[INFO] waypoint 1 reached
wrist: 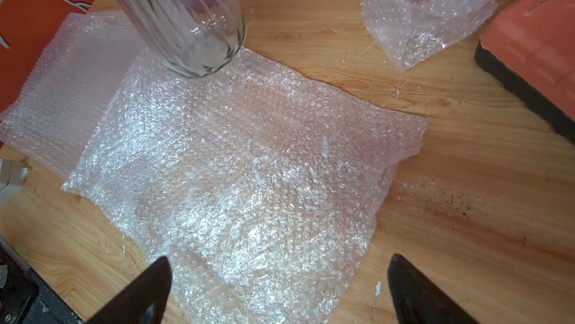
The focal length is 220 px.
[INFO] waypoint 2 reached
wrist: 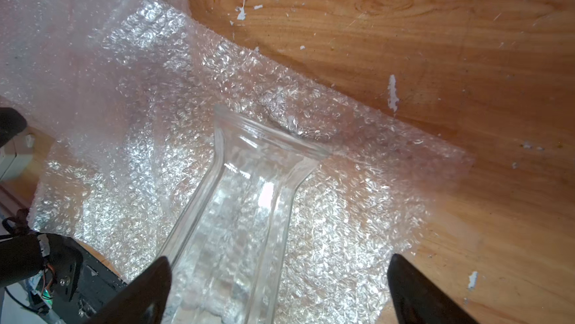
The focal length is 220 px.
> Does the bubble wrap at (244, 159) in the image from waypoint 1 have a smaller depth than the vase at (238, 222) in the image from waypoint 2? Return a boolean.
false
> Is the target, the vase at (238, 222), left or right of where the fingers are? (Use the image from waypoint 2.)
left
